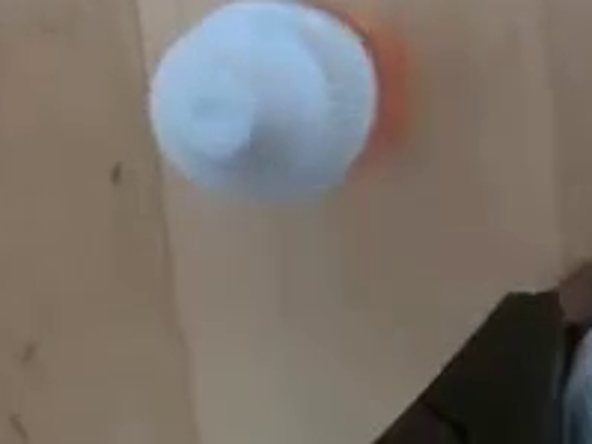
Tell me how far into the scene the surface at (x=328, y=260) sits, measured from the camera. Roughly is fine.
11cm
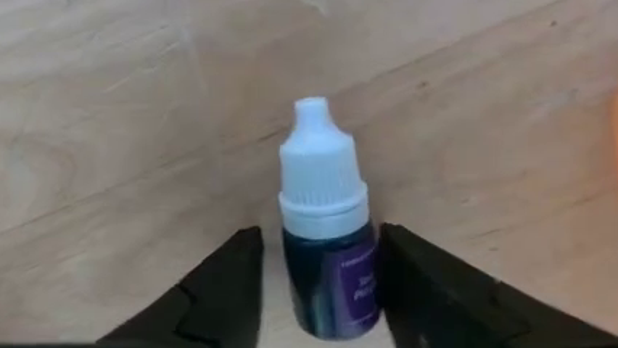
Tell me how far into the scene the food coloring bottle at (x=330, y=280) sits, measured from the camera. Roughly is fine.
10cm
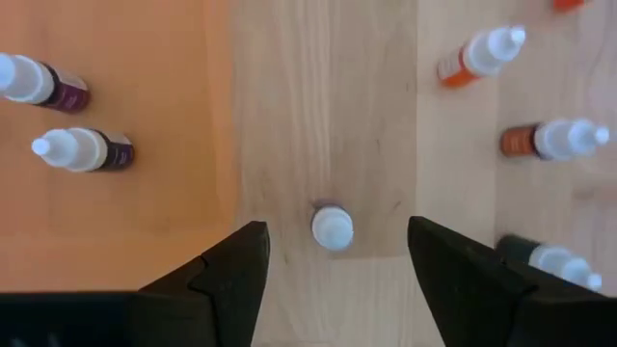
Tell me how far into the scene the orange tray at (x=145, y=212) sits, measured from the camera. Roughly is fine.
15cm
